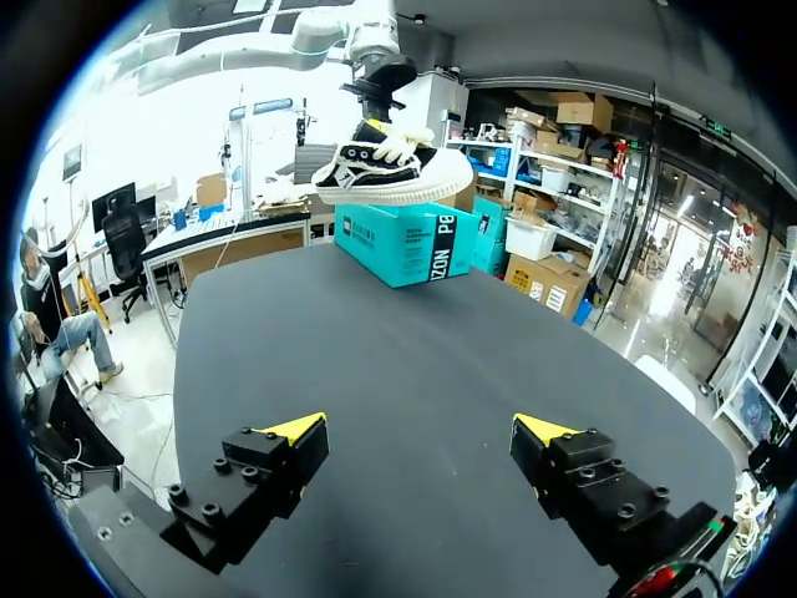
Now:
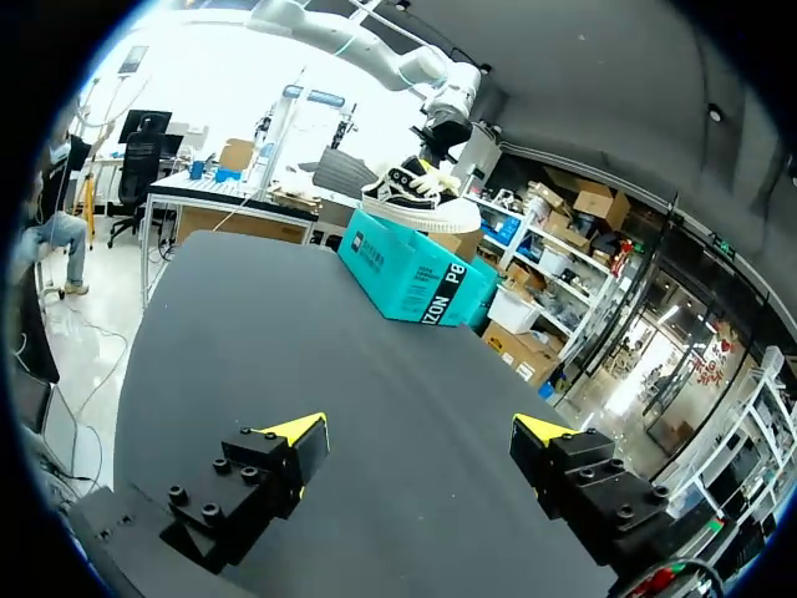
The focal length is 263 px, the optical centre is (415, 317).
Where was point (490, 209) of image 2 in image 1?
[477, 147]
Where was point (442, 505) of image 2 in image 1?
[474, 459]
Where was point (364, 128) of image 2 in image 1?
[323, 116]
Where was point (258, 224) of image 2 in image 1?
[257, 242]
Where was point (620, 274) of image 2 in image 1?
[625, 175]
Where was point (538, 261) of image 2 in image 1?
[540, 182]
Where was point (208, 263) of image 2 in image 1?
[215, 301]
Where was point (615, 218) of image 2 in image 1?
[602, 121]
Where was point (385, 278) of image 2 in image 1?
[380, 251]
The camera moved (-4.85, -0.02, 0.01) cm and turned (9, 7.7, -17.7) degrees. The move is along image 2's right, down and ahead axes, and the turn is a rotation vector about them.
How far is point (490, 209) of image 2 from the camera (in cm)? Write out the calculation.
Match in image 1: (477, 147)
Lens distortion: too large to triangulate
Depth by eye ≈ 327.6 cm
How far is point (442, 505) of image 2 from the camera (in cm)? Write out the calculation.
Match in image 1: (474, 459)
Lens distortion: too large to triangulate
Depth by eye ≈ 21.1 cm
